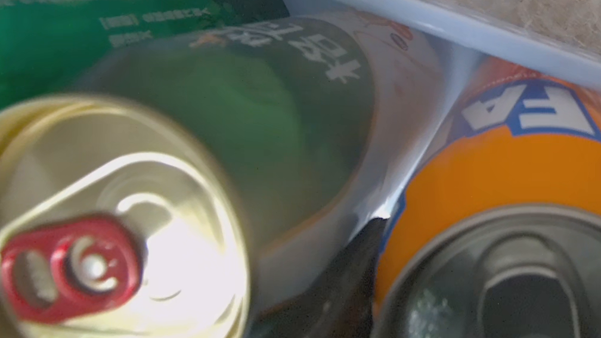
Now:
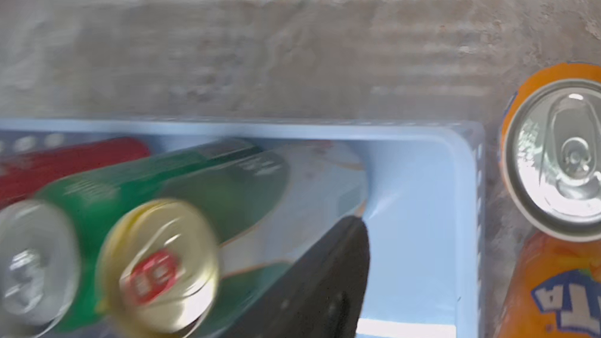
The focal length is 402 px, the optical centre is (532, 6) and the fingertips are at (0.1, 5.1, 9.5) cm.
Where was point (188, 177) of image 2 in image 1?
[183, 50]
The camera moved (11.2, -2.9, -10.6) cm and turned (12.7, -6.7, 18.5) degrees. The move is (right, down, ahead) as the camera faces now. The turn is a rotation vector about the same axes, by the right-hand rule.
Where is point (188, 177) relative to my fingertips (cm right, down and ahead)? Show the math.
In image 1: (183, 50)
Lens distortion: small
Without the rotation = (183, 50) rotated by (-12.7, 6.7, -18.5) degrees = (279, 237)
Shift in x = 279 − 188 = 91 px
Pixels from centre = 279 − 532 = -253 px
Depth = (focal length × move right − pixels from centre × move ahead) / shift = (402 × 11.2 − (-253) × (-10.6)) / 91 = (4502.4 − 2681.8) / 91 = 1820.6 / 91 = 20.0 cm
Right of the camera ≈ -17.1 cm
Down from the camera ≈ 7.9 cm
From the fingertips = (right, down, depth) − fingertips = (-17.1, 7.9, 20.0) − (0.1, 5.1, 9.5) = (-17.2, 2.8, 10.5) cm
Would the fingertips close on that exact spot? no
